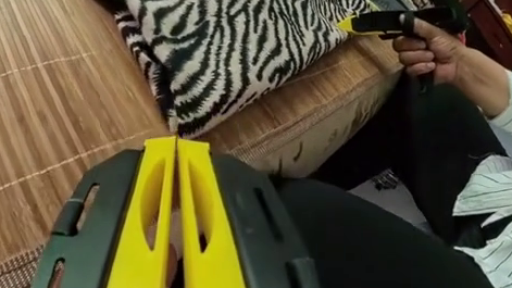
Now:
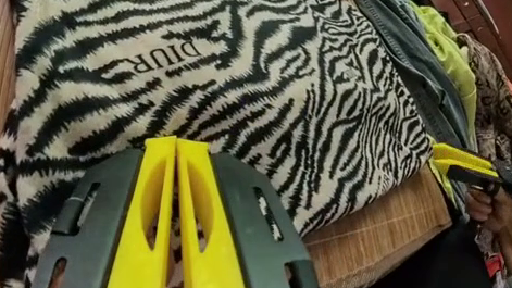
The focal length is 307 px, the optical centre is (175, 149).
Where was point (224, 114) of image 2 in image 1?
[233, 2]
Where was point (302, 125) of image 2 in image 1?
[276, 2]
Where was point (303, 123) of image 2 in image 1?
[276, 1]
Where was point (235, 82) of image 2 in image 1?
out of view
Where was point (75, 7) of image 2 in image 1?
out of view
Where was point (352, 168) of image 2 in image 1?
[317, 25]
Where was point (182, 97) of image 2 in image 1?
out of view
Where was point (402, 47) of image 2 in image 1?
out of view
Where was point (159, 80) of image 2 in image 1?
out of view
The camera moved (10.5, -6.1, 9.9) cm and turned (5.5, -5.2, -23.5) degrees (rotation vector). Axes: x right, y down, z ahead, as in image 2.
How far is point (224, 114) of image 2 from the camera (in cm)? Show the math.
Match in image 1: (233, 2)
Lens distortion: too large to triangulate
Estimated depth ≈ 21.6 cm
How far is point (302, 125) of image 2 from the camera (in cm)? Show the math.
Match in image 1: (276, 2)
Lens distortion: too large to triangulate
Estimated depth ≈ 25.7 cm
